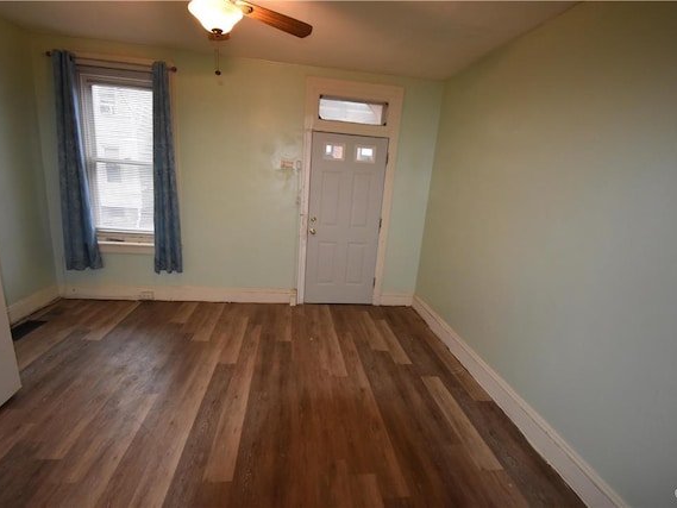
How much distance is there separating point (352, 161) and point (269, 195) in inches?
38.1

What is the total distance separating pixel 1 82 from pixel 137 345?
94.8 inches

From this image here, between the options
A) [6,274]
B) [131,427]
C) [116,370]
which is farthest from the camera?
[6,274]

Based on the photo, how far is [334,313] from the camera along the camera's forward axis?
11.2ft

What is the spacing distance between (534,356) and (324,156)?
2.53m

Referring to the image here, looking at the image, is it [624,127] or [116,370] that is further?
[116,370]

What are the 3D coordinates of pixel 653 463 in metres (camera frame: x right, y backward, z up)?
(1.30, -1.27, -0.87)

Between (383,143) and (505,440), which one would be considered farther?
(383,143)

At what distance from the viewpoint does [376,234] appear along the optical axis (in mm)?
3518

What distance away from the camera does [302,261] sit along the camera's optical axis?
3458mm

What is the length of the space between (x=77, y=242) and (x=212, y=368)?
6.51ft

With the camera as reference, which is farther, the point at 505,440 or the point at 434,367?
the point at 434,367

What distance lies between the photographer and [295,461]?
1.60m

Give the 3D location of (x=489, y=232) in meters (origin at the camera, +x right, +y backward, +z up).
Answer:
(1.18, -2.38, 0.17)

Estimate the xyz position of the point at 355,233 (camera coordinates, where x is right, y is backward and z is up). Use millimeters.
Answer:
(189, -3478, 229)

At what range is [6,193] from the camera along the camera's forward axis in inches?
101

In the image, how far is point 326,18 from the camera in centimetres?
208

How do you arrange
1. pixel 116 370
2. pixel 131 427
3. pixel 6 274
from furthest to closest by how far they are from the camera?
1. pixel 6 274
2. pixel 116 370
3. pixel 131 427

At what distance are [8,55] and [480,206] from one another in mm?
4080

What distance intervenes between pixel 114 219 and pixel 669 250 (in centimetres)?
415

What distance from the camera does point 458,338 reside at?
2713mm

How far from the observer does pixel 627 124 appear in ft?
4.69

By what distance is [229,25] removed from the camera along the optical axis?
1.59 meters
